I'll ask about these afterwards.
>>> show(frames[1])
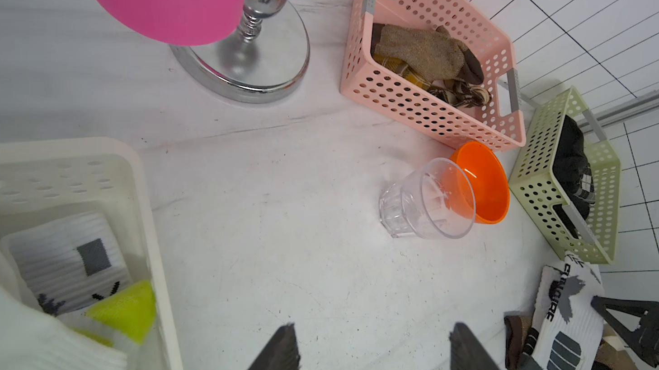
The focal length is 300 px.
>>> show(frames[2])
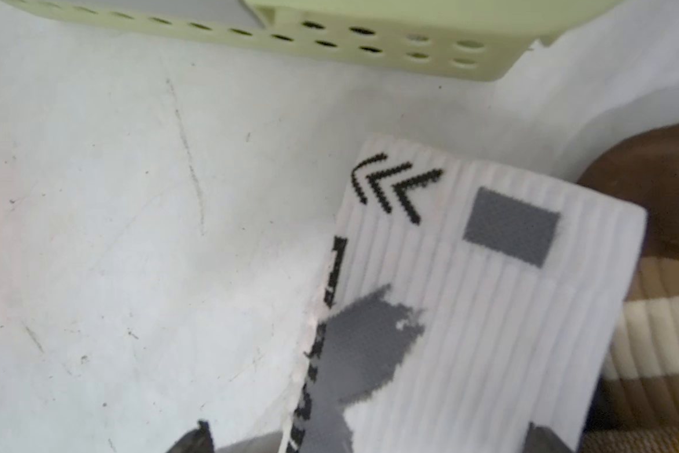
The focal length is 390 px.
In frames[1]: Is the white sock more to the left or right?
Left.
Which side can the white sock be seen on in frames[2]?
Right.
